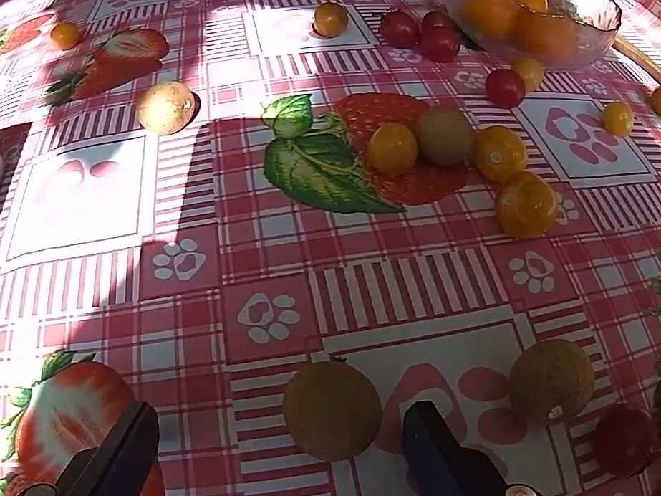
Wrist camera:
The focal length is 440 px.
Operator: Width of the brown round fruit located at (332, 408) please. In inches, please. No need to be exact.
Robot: 1 inch
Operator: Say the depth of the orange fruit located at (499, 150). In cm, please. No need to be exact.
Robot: 15 centimeters
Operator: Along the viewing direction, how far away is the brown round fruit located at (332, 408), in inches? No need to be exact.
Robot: 4 inches
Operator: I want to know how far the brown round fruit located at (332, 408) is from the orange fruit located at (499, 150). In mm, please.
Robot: 119 millimeters
